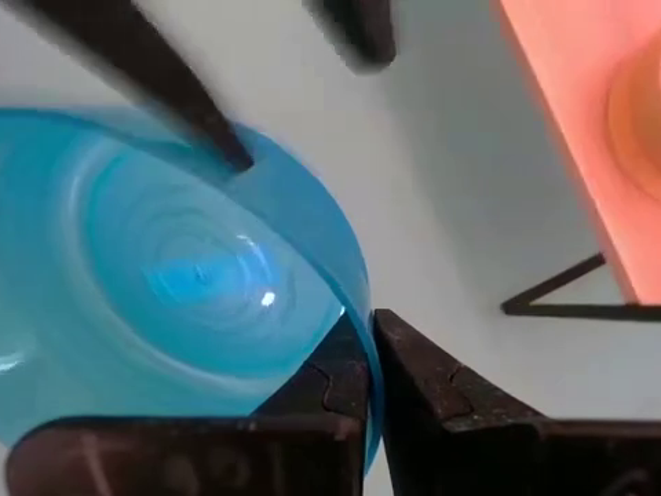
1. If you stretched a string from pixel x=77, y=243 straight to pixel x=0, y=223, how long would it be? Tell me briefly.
Taking depth into account, pixel x=77, y=243 and pixel x=0, y=223 are 2.1 cm apart.
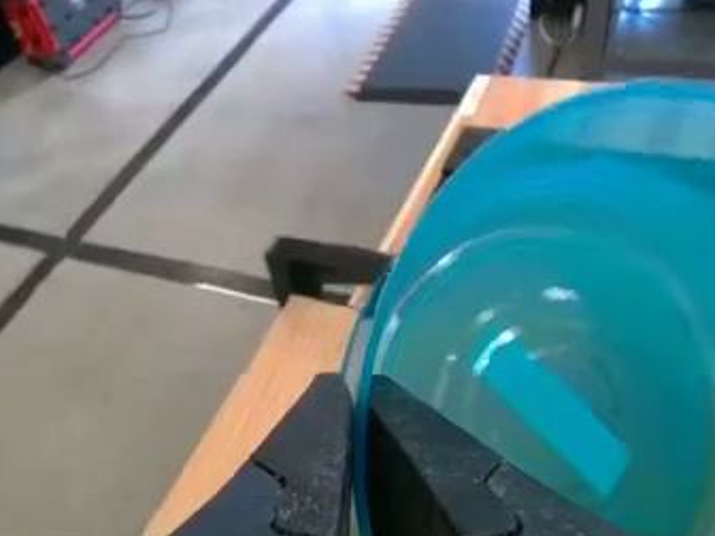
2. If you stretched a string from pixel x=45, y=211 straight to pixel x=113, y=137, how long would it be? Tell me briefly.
Taking depth into account, pixel x=45, y=211 and pixel x=113, y=137 are 39.5 cm apart.
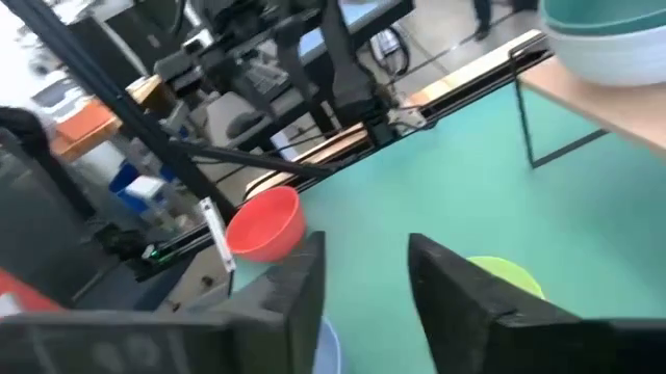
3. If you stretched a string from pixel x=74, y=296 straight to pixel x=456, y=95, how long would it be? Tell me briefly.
Taking depth into account, pixel x=74, y=296 and pixel x=456, y=95 are 204.2 cm apart.
